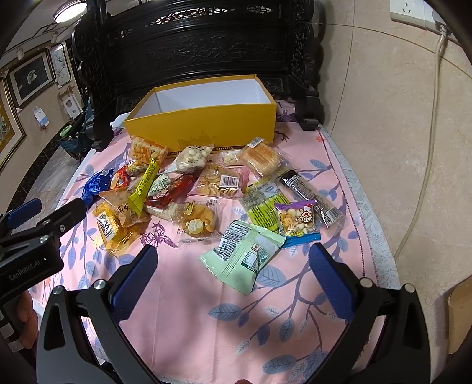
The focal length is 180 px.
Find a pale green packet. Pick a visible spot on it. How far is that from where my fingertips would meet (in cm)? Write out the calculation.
Where the fingertips would meet: at (235, 243), depth ≈ 12.9 cm
Pale green packet: at (245, 254), depth ≈ 23.1 cm
Ahead = object depth − fingertip depth = 23.1 − 12.9 = 10.2 cm
Right of the fingertips ≈ 1.4 cm
Down from the fingertips ≈ 4.4 cm
Total distance = √(ahead² + right² + down²) = √(10.2² + 1.4² + 4.4²) = 11.2 cm
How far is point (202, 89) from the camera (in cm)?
47.9
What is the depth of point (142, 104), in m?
0.393
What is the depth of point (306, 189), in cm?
29.7
